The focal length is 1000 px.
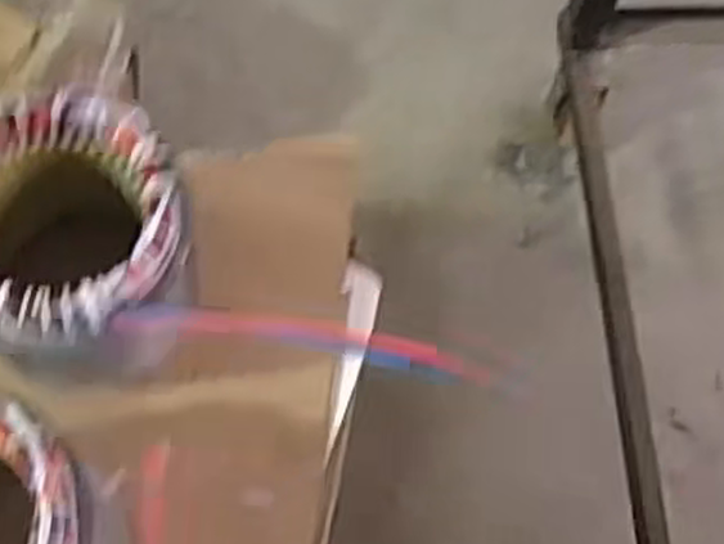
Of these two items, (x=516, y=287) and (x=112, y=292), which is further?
(x=516, y=287)

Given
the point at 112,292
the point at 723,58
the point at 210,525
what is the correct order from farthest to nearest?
the point at 723,58 → the point at 210,525 → the point at 112,292

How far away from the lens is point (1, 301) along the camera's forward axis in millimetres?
537

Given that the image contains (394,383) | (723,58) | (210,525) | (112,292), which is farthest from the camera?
(723,58)

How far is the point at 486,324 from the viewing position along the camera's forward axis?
162.2 centimetres

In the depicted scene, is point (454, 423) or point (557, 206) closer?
point (454, 423)

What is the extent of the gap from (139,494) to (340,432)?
5.62 inches

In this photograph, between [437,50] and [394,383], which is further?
[437,50]

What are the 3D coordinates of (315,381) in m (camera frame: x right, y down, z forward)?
(-0.032, 0.074, 0.678)

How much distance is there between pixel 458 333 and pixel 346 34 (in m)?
0.60

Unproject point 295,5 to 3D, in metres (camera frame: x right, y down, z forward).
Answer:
(-0.120, -0.473, 1.794)

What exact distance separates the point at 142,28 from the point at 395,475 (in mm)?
904

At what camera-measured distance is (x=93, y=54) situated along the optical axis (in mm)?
1265

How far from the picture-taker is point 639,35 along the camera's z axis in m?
1.59

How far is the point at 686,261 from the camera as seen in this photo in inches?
64.01

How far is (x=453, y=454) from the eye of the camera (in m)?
1.42

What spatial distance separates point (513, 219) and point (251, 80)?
1.627 feet

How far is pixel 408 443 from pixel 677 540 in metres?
0.40

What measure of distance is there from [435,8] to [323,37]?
263 millimetres

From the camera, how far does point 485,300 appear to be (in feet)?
5.34

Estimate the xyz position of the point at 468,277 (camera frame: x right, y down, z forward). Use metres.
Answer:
(0.171, 0.009, 1.642)

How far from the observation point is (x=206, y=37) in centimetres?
174.1

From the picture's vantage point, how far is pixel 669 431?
1.51 meters
